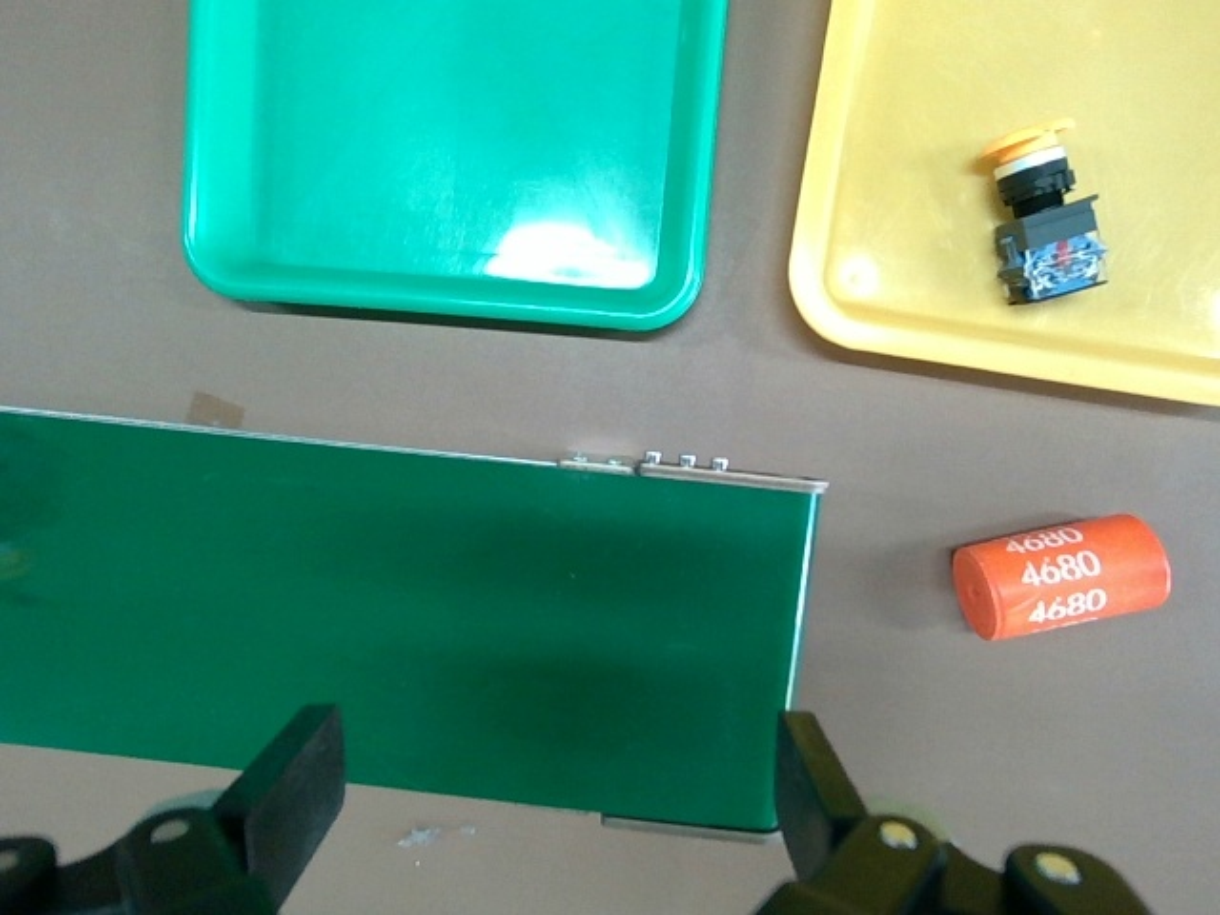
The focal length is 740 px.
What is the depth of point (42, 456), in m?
0.32
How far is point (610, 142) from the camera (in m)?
0.37
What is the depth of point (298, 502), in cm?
31.6
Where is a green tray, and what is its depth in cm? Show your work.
Position in the image: (443, 157)
Edges: (185, 147), (711, 166)
Span in pixels = √((711 - 185)² + (166 - 147)²) = 526 px
True span ≈ 25.3 cm
Distance = focal length · true span / span in pixels = 740 · 25.3 / 526 = 35.6 cm
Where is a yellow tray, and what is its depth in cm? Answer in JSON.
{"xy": [929, 77], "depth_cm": 35.6}
